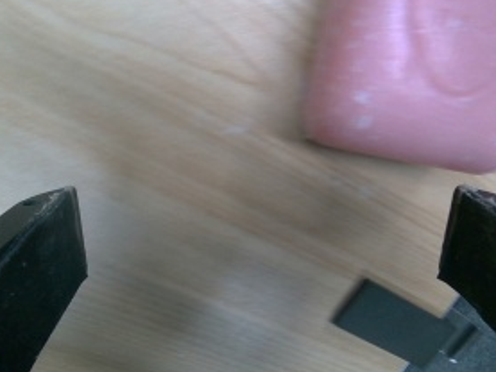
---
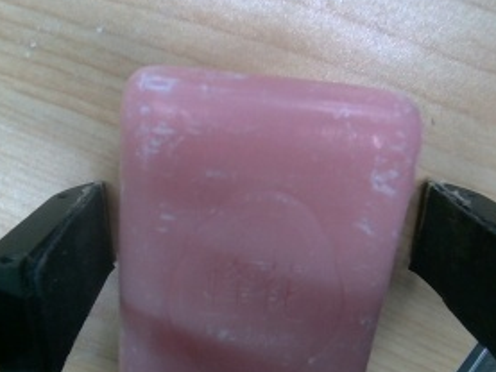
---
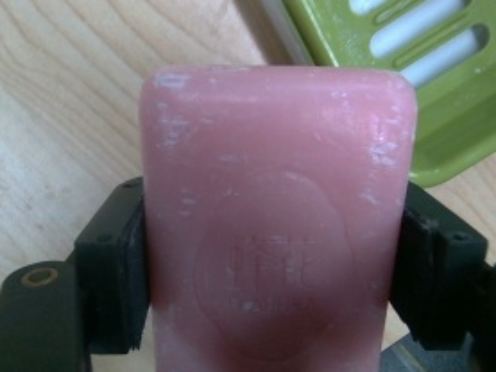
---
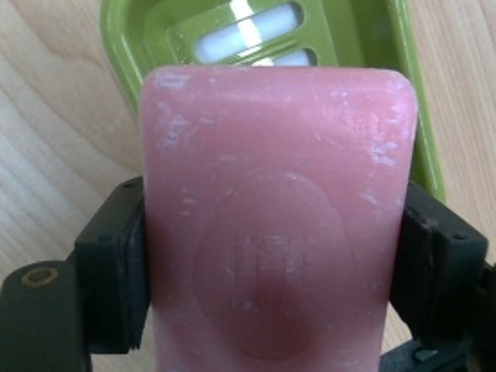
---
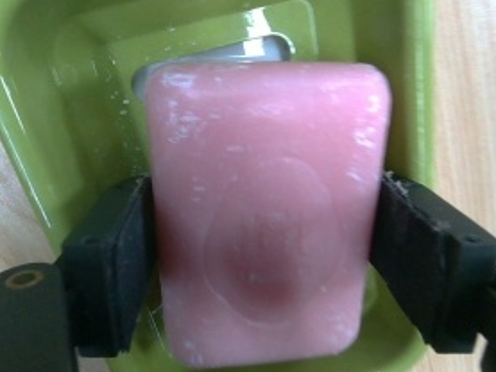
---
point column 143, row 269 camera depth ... 8.1 cm.
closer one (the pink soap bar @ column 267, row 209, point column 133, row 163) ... The pink soap bar @ column 267, row 209.
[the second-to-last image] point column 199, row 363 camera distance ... 8.6 cm.
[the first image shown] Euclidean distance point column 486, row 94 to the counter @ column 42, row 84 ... 10.9 cm.
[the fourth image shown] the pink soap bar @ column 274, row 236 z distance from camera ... 7.7 cm.
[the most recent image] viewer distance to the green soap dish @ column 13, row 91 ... 7.2 cm.
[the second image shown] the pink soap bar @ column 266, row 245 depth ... 6.1 cm.
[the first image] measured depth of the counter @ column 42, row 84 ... 10.2 cm.
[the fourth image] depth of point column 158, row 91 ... 7.2 cm.
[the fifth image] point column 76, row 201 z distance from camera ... 7.7 cm.
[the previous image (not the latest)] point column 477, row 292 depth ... 7.3 cm.
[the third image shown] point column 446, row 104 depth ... 15.1 cm.
